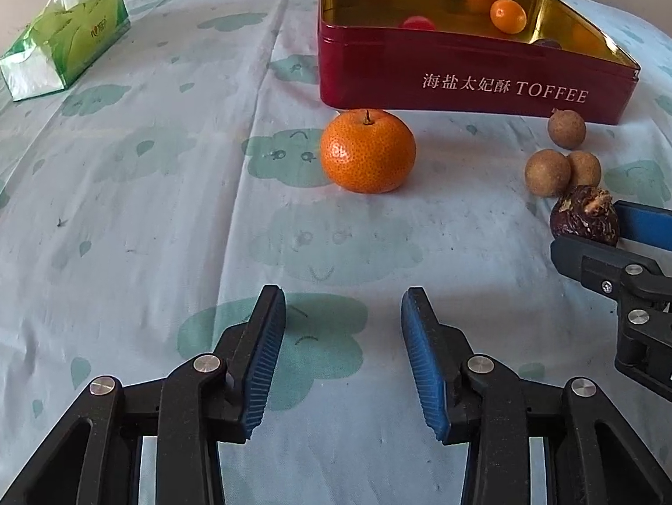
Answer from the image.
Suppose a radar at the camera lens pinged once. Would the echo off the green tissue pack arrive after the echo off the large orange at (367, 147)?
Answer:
Yes.
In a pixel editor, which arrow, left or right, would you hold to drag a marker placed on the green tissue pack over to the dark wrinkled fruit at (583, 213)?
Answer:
Right.
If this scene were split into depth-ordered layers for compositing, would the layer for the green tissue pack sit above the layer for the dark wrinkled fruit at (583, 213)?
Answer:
No.
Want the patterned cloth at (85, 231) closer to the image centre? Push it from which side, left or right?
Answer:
Left.
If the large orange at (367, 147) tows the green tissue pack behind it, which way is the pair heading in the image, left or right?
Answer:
Right.
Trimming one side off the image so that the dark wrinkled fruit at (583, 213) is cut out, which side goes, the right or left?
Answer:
Right.
